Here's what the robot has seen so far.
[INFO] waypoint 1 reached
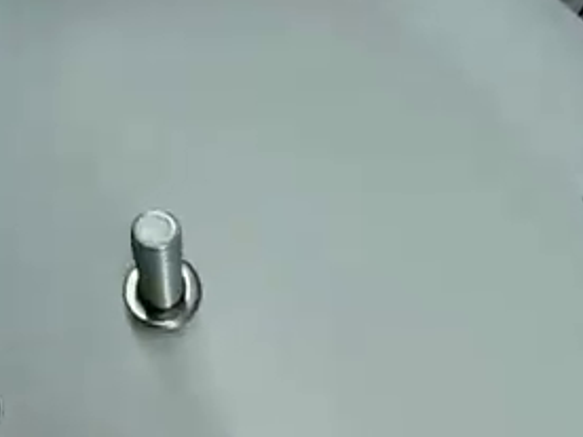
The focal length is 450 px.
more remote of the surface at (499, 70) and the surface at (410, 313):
The surface at (499, 70)
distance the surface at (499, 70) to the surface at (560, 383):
344 mm
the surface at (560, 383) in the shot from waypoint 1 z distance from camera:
232 mm
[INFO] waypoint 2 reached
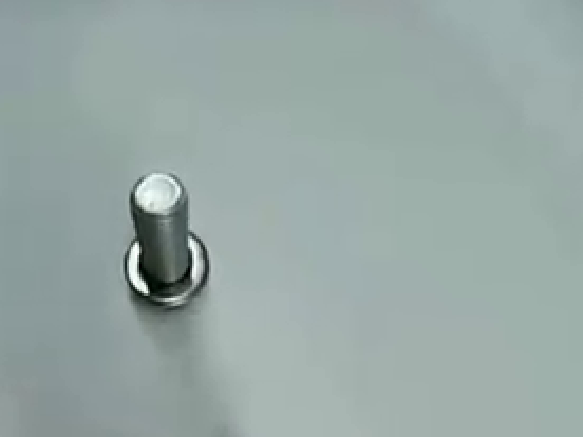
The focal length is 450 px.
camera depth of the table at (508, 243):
250 mm
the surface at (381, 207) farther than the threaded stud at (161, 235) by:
93 mm
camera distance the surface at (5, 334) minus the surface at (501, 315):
-57 mm
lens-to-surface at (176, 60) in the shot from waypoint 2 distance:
279 mm
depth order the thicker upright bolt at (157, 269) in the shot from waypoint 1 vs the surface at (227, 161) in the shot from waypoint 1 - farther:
The surface at (227, 161) in the shot from waypoint 1
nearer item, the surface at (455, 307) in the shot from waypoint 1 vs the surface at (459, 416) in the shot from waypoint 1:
The surface at (459, 416) in the shot from waypoint 1
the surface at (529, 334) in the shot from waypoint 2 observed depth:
219 mm
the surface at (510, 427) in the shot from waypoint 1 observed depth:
208 mm
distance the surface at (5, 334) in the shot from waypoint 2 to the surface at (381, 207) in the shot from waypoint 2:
200 mm
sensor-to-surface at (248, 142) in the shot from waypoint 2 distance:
248 mm
